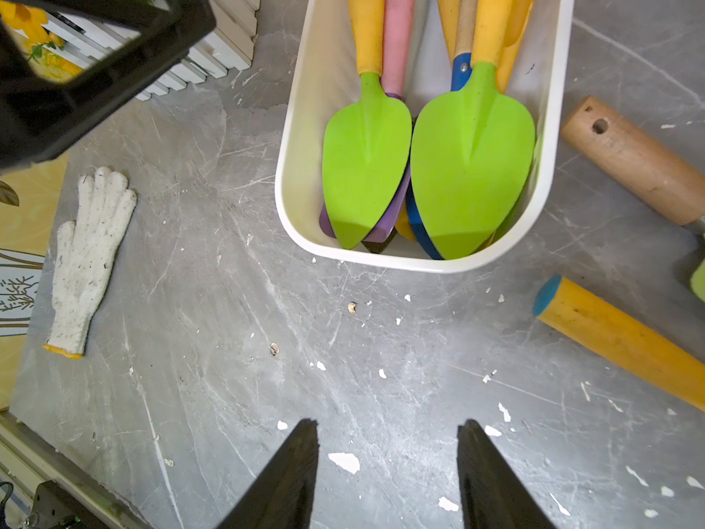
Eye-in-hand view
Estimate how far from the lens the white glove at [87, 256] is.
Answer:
~0.426 m
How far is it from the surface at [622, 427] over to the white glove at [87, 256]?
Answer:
~0.576 m
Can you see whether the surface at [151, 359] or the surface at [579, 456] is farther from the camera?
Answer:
the surface at [151, 359]
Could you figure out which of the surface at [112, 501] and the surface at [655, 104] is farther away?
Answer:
the surface at [112, 501]
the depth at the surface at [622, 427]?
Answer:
~0.151 m
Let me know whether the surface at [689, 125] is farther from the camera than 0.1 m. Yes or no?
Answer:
yes
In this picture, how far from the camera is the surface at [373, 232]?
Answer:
~0.197 m
